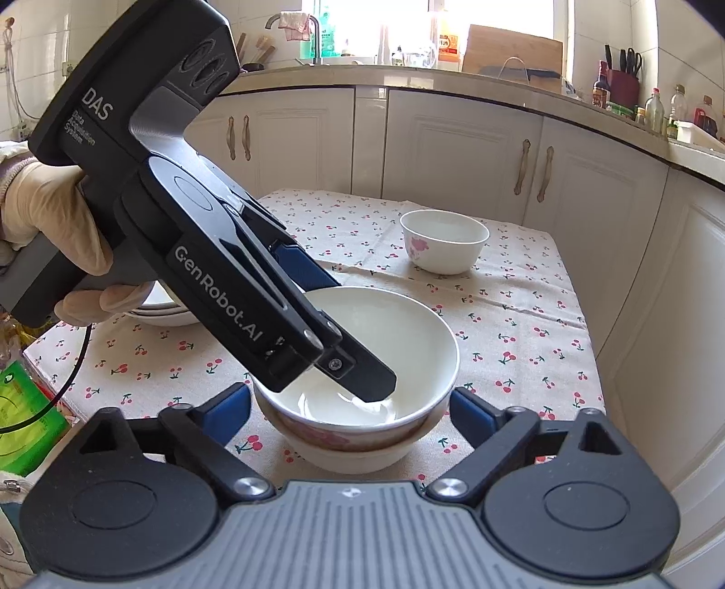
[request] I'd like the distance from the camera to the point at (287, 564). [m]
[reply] 0.037m.
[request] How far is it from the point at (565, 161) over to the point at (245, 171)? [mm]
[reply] 918mm.
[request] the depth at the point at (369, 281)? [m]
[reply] 0.374m.
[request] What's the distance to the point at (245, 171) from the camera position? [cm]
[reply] 96.9cm.
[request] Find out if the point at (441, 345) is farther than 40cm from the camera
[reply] No.
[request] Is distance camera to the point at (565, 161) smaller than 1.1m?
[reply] Yes.
